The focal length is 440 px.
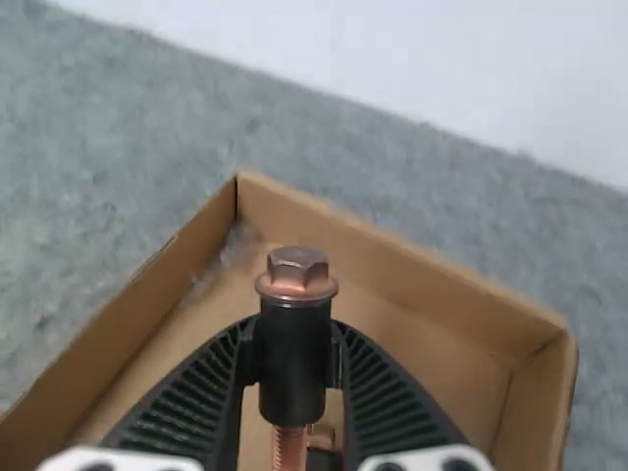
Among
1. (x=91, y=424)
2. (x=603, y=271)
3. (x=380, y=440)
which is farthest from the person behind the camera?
(x=603, y=271)

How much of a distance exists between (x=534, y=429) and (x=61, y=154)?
0.917ft

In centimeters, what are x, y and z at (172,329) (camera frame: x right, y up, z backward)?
(-6.9, -4.2, -20.2)

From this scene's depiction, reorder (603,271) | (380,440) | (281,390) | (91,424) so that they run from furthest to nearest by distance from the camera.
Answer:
1. (603,271)
2. (91,424)
3. (281,390)
4. (380,440)

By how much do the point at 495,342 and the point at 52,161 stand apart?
260 mm

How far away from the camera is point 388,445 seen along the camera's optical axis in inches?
3.10

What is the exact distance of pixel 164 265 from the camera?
0.19m

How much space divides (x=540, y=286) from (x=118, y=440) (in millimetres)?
221

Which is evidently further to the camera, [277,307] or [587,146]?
[587,146]

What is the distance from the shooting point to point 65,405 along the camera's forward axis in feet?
0.55

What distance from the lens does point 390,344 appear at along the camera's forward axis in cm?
20.9

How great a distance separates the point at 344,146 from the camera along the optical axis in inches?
11.38

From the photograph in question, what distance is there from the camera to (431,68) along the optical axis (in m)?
0.29

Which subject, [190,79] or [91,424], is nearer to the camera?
[91,424]

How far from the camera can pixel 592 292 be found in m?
0.24

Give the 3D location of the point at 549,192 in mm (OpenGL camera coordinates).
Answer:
(144, 28, -283)

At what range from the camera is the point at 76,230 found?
0.23 m

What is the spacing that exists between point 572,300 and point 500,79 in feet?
0.46

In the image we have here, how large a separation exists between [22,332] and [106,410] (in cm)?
5.6

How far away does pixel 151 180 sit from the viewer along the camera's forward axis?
0.840 feet

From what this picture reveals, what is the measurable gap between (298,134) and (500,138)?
0.454ft

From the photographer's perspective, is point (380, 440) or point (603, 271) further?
point (603, 271)

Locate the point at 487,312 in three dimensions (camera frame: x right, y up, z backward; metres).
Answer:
(0.073, -0.034, -0.199)
